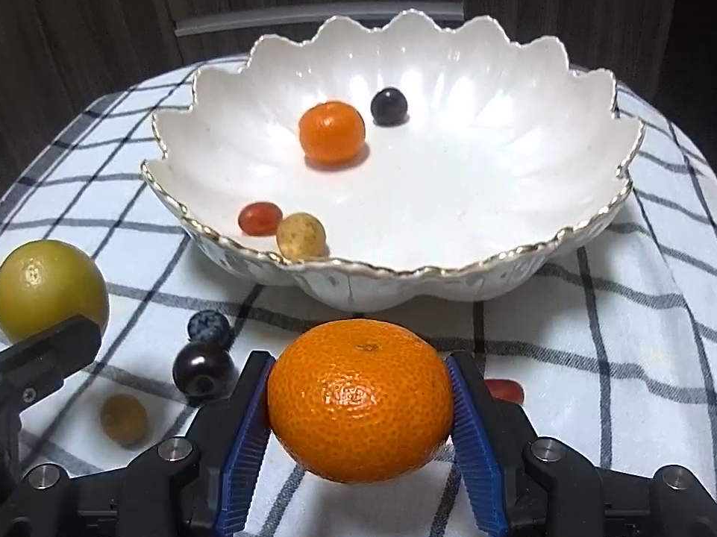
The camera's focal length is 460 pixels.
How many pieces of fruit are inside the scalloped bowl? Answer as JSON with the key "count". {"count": 4}
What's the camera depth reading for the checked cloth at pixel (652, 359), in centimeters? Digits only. 17.9
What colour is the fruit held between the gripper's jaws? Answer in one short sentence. The fruit in the gripper is orange.
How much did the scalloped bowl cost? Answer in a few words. Can't tell from the photo.
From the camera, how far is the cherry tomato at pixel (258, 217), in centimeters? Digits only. 24.5
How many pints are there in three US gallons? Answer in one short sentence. There are 24 US pints in three US gallons.
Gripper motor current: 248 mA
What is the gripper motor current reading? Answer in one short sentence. The gripper motor current is 248 mA.
